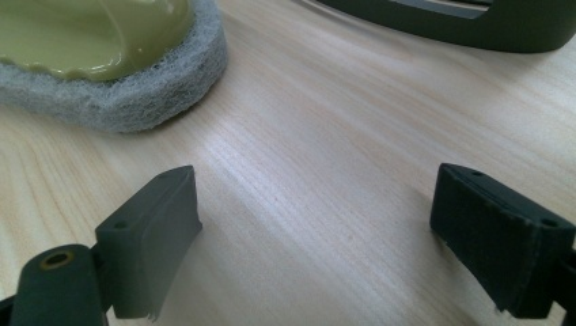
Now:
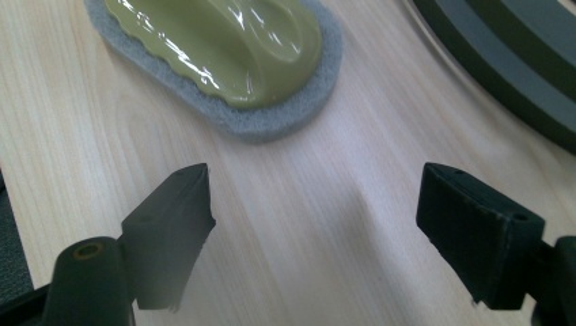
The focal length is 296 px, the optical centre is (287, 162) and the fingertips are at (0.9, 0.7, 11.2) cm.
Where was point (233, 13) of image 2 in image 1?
out of view
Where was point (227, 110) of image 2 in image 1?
[92, 87]
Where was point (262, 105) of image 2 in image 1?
[133, 67]
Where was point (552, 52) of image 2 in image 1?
out of view
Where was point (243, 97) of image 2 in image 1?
[106, 63]
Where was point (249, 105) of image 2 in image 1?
[115, 70]
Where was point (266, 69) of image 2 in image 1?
[121, 18]
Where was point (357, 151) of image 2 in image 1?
[272, 108]
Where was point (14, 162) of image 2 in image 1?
out of view
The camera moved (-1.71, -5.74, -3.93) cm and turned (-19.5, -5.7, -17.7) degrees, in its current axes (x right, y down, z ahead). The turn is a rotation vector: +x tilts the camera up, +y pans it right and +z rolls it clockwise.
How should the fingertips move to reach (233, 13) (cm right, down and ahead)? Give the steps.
Same point in image 1: out of view, so can't triangulate
Estimated depth ~ 12.0 cm
Right of the camera = (x - centre x) * depth / focal length = (233 - 287) * 12.0 / 296 = -2.2 cm
Down from the camera = (y - centre y) * depth / focal length = (13 - 162) * 12.0 / 296 = -6.0 cm
Offset = (right, down, depth) - fingertips = (-2.2, -6.0, 12.0) - (0.9, 0.7, 11.2) = (-3.1, -6.7, 0.8) cm
If I closed now, would that point be between the fingertips? no
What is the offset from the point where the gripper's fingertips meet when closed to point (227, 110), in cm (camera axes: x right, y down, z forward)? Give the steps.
Same point in image 1: (92, 87)
Lens distortion: small
With the camera's turn undone = (92, 87) rotated by (19.5, 5.7, 17.7) degrees = (151, -89)
Shift in y = -89 - 110 = -199 px
Pixels from centre = -89 - 162 = -251 px
Depth = (focal length * move down - pixels from centre * move ahead) / shift = (296 * (-5.74) - (-251) * (-3.93)) / (-199) = (-1699.04 - 986.43) / (-199) = -2685.47 / (-199) = 13.5 cm
Right of the camera = (x - centre x) * depth / focal length = (227 - 287) * 13.5 / 296 = -2.7 cm
Down from the camera = (y - centre y) * depth / focal length = (110 - 162) * 13.5 / 296 = -2.4 cm
Offset = (right, down, depth) - fingertips = (-2.7, -2.4, 13.5) - (0.9, 0.7, 11.2) = (-3.6, -3.1, 2.3) cm
If I closed now, would that point be between the fingertips? no
